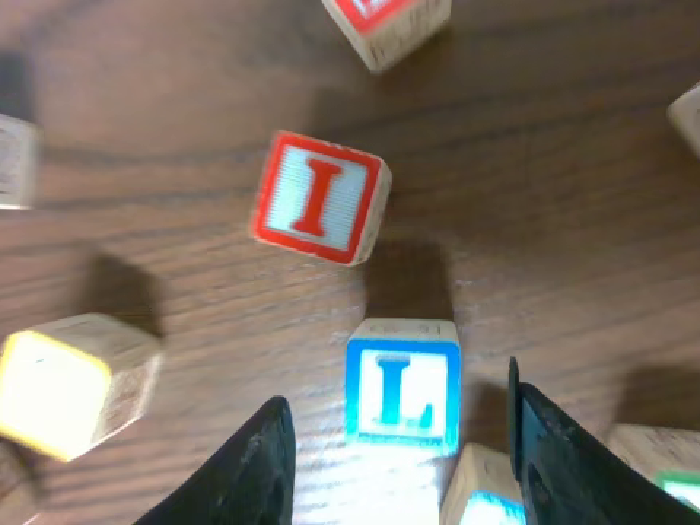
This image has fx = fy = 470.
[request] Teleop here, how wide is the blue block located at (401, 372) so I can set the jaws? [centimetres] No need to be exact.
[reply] 3 centimetres
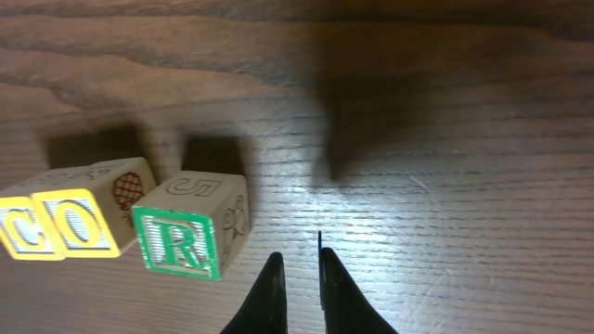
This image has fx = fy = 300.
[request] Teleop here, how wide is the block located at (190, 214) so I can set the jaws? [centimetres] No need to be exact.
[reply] 4 centimetres
